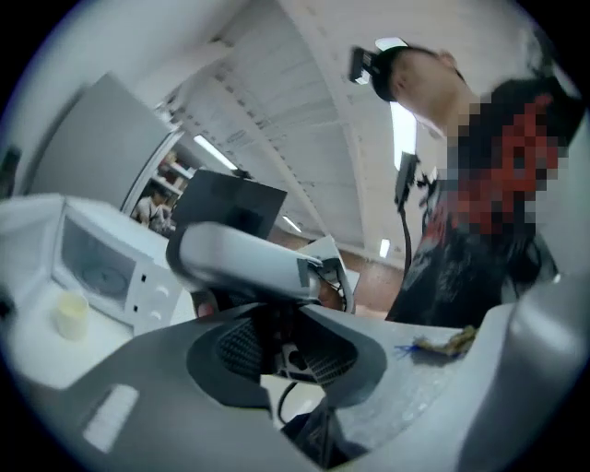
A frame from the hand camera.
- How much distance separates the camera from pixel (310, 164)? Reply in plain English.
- Pixel (310, 164) appears at a camera distance of 2576 millimetres.
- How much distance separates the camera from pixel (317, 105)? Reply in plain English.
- Pixel (317, 105) appears at a camera distance of 1402 millimetres.
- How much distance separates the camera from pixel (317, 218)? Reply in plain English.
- Pixel (317, 218) appears at a camera distance of 4399 millimetres.
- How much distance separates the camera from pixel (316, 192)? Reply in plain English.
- Pixel (316, 192) appears at a camera distance of 3353 millimetres.
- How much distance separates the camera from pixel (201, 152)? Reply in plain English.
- Pixel (201, 152) appears at a camera distance of 2880 millimetres.
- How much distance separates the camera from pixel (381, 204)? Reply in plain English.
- Pixel (381, 204) appears at a camera distance of 2627 millimetres.
